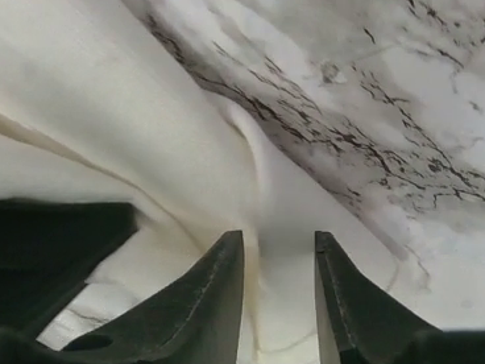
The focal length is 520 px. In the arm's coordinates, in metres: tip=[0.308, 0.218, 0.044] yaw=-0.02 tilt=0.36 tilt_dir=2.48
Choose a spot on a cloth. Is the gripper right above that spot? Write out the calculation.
Cloth: at (24, 86)
Going straight down, the gripper lands at: (290, 215)
Error right in the image ≈ -0.083 m
Error up in the image ≈ 0.033 m
Image right, in the arm's axes = (cos(yaw), sin(yaw)) = (cos(-0.02), sin(-0.02)) = (1.000, -0.020)
Image up, in the arm's axes = (-sin(yaw), cos(yaw)) = (0.020, 1.000)
Move = error right × image right + error up × image up = -0.083 × (1.000, -0.020) + 0.033 × (0.020, 1.000) = (-0.082, 0.035) m
Goal = tip + move = (0.308, 0.218) + (-0.082, 0.035) = (0.226, 0.253) m
Length of the move = √((-0.082)² + 0.035²) = 0.089 m
Lined up (within 0.02 m)? 0.089 ≥ 0.02, so no
